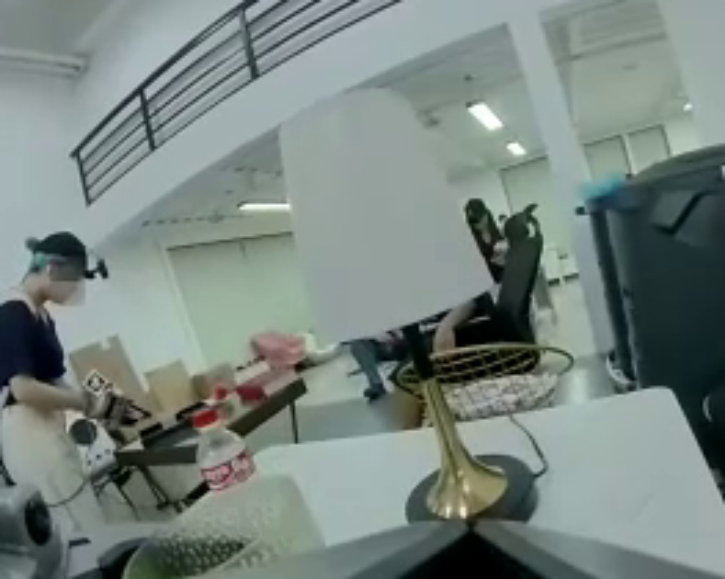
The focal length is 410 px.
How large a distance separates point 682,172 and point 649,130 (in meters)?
5.721

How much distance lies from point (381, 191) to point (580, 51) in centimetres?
390.2

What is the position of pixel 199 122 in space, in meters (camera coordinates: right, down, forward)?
(-1.508, -1.508, 3.763)

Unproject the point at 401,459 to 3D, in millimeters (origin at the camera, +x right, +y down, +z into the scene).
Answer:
(45, 224, 526)

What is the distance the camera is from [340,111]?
29.8 centimetres

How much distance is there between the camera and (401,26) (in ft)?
9.073

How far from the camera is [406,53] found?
277.1 cm

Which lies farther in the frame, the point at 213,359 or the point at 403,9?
the point at 213,359

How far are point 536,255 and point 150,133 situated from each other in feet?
13.538

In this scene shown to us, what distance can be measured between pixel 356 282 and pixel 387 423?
2.675m

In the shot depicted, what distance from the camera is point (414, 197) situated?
300 mm

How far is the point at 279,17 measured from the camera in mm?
3356

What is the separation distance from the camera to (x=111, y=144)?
4659 millimetres

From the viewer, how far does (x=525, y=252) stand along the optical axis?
1.897m

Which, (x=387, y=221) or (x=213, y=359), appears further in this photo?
(x=213, y=359)

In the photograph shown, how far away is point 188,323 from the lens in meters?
5.957

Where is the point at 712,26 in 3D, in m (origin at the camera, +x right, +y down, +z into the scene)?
(1.480, -1.262, 1.316)

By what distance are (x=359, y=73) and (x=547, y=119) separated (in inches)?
54.97

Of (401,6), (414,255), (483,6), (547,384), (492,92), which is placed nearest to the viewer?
(414,255)

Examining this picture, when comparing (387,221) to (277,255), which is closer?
(387,221)

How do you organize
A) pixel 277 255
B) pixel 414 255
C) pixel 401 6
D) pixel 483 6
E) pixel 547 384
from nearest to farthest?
pixel 414 255, pixel 547 384, pixel 483 6, pixel 401 6, pixel 277 255

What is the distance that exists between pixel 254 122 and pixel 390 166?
3545 mm

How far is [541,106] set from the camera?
2.396 m
